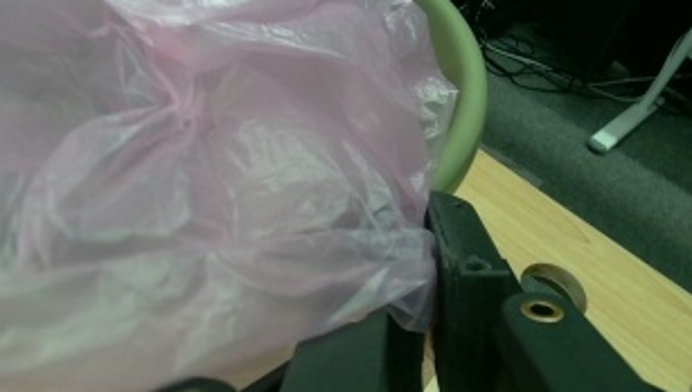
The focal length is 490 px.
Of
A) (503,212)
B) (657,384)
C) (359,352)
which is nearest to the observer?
(359,352)

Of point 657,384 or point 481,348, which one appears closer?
point 481,348

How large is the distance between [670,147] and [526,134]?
0.528 meters

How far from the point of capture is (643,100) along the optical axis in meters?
1.646

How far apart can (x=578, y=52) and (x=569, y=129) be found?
0.879ft

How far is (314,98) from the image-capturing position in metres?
0.099

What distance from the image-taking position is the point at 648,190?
143.9cm

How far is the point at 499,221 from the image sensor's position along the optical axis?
38.4cm

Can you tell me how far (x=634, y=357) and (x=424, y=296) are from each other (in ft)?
1.032

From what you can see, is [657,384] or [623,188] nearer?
[657,384]

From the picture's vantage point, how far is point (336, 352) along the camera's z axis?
0.063m

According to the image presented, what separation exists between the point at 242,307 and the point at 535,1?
79.23 inches

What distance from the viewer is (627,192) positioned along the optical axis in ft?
4.652

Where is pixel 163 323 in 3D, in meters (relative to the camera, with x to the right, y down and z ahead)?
(-0.025, 0.017, 0.069)

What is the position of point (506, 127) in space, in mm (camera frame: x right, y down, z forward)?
(520, -223, 1558)

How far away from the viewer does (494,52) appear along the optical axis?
1.861 m

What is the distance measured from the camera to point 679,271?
4.054ft
